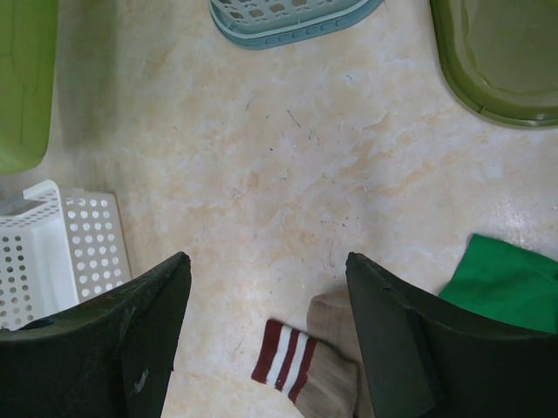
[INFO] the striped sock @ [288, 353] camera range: 34.4 centimeters
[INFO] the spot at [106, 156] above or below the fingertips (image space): above
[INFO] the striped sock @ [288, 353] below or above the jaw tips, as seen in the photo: below
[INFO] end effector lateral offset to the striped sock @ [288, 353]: right: 1.3 centimeters
